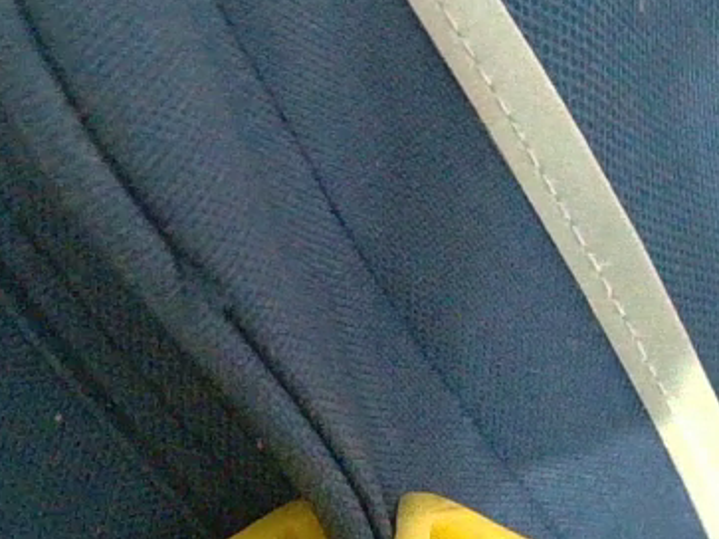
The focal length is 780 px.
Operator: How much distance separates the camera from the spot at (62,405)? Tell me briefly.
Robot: In this image, the depth of the spot at (62,405) is roughly 7.9 cm.
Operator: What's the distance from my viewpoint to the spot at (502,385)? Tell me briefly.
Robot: Along the camera's viewing axis, the spot at (502,385) is 10.9 cm out.
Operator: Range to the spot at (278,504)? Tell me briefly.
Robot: From where the picture was taken, the spot at (278,504) is about 8.5 cm away.
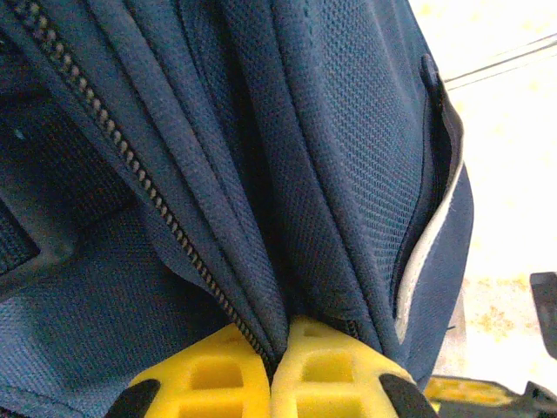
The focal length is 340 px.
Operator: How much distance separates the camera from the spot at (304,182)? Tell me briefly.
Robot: In this image, the depth of the spot at (304,182) is roughly 6.6 cm.
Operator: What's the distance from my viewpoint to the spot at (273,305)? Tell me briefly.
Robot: Along the camera's viewing axis, the spot at (273,305) is 7.0 cm out.
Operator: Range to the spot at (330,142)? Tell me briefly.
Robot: From where the picture was taken, the spot at (330,142) is about 6.4 cm away.
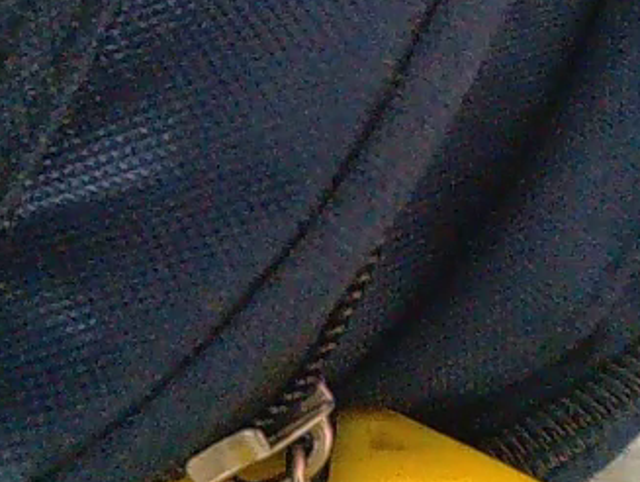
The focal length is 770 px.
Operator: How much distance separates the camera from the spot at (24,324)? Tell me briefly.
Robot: In this image, the depth of the spot at (24,324) is roughly 6.4 cm.
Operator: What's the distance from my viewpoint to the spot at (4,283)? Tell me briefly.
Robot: Along the camera's viewing axis, the spot at (4,283) is 6.4 cm out.
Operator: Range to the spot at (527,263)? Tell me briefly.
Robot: From where the picture was taken, the spot at (527,263) is about 8.1 cm away.
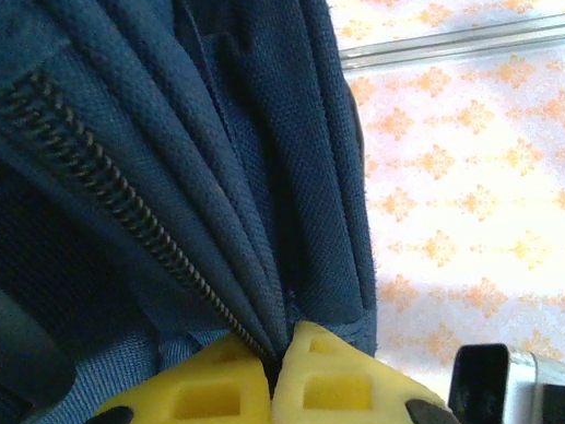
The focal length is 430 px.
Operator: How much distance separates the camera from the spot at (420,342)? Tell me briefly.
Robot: In this image, the depth of the spot at (420,342) is roughly 65.3 cm.
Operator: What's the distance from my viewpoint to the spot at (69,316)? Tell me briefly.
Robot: Along the camera's viewing axis, the spot at (69,316) is 8.4 cm out.
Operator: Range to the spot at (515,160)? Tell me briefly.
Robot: From where the picture was taken, the spot at (515,160) is about 65.1 cm away.
